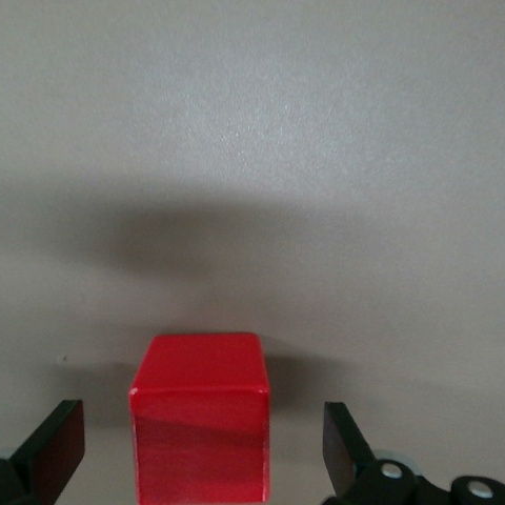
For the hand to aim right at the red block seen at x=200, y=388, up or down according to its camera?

up

